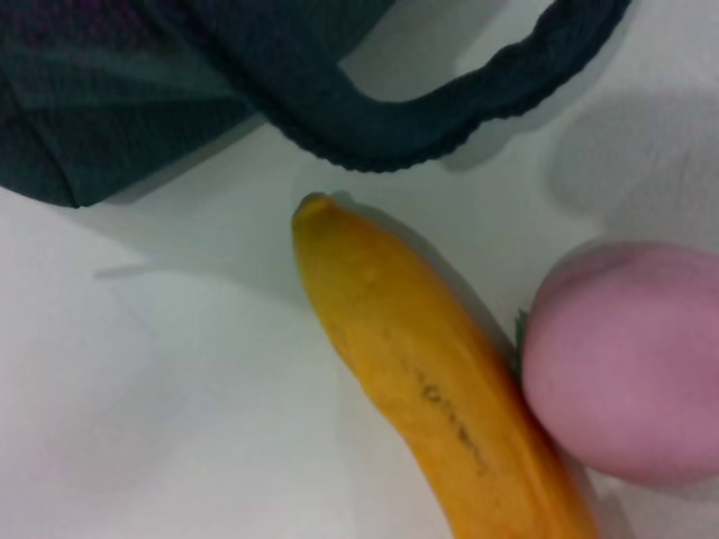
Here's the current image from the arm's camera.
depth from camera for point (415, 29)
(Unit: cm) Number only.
22.1

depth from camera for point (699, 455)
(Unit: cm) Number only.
15.5

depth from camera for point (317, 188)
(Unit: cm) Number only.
22.5

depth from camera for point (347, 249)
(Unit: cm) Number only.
19.7

